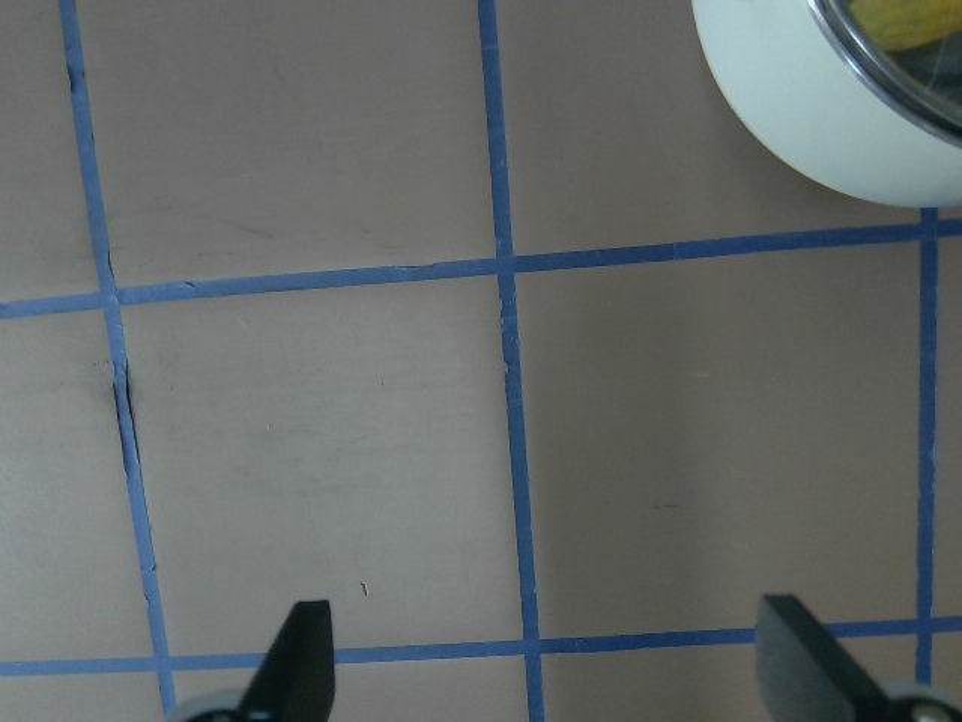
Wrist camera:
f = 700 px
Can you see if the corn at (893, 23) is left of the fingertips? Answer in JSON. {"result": false}
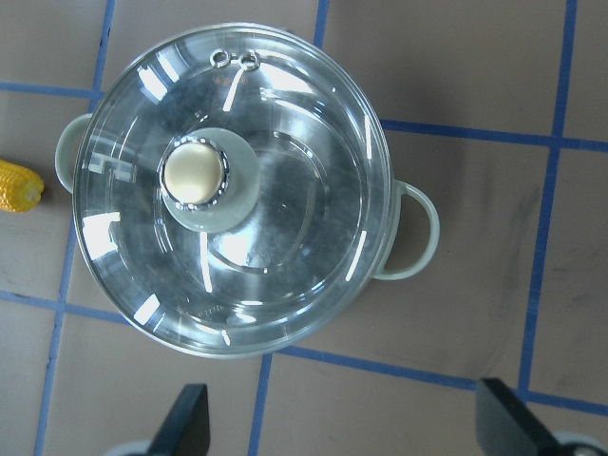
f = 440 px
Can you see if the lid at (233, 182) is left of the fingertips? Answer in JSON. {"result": true}
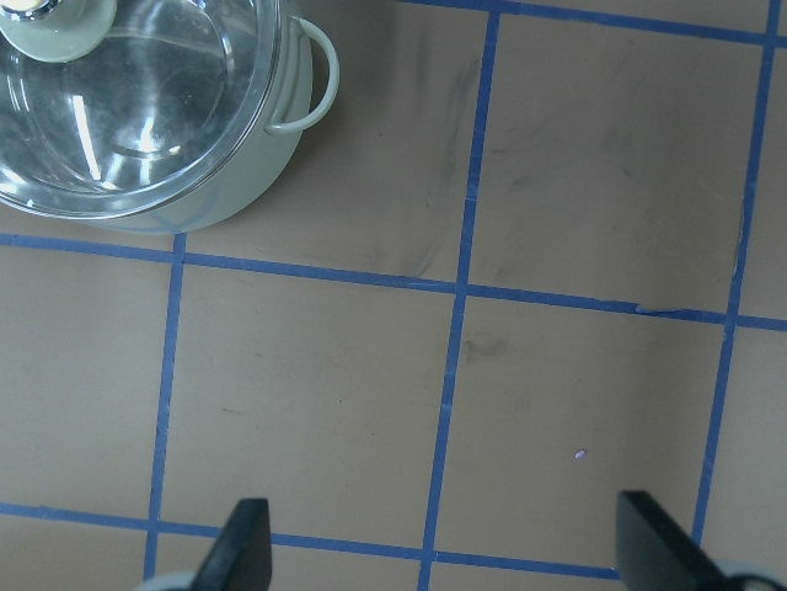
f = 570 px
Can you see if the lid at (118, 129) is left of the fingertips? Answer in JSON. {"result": true}
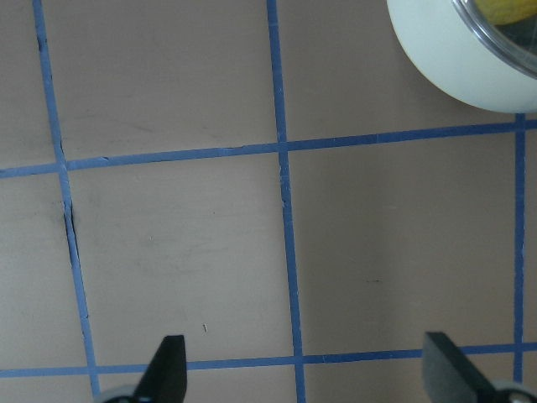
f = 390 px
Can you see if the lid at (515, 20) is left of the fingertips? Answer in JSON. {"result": false}
